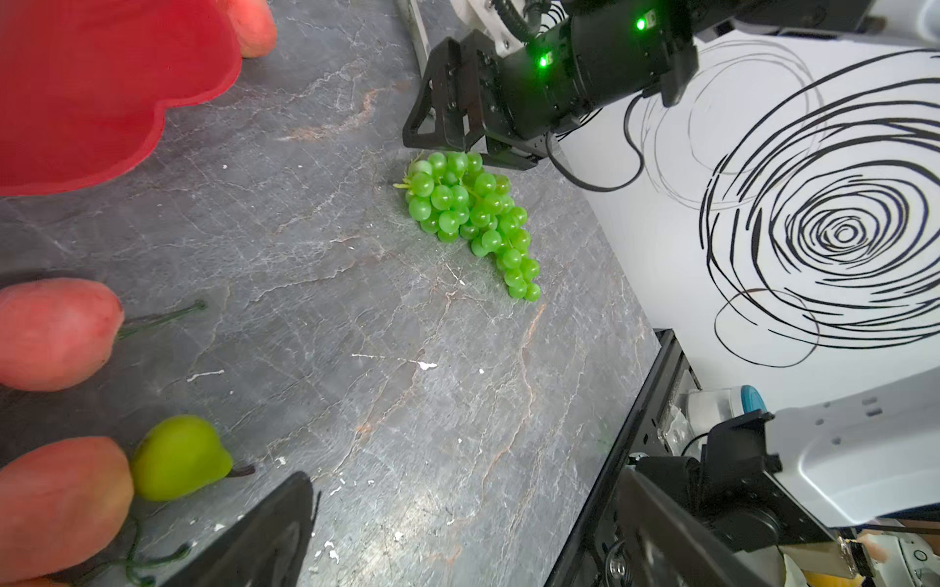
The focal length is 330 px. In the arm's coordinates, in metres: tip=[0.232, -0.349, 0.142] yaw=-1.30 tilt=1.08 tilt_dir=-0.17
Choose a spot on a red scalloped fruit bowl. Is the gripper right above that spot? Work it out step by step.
Red scalloped fruit bowl: pixel (103, 62)
Where the gripper would land: (322, 475)
Gap right in the picture: about -0.155 m
Gap up in the picture: about 0.193 m
Picture right, in the arm's axes = (cos(yaw), sin(yaw)) = (cos(-1.30), sin(-1.30)) = (0.267, -0.964)
Picture up, in the arm's axes = (-sin(yaw), cos(yaw)) = (0.964, 0.267)
Move = gap right * picture right + gap up * picture up = -0.155 * (0.267, -0.964) + 0.193 * (0.964, 0.267) = (0.145, 0.201) m
Target = tip + move = (0.232, -0.349) + (0.145, 0.201) = (0.377, -0.148) m
Distance to move = sqrt(0.145^2 + 0.201^2) = 0.248 m
Lined up (within 0.02 m)? 0.248 >= 0.02, so no
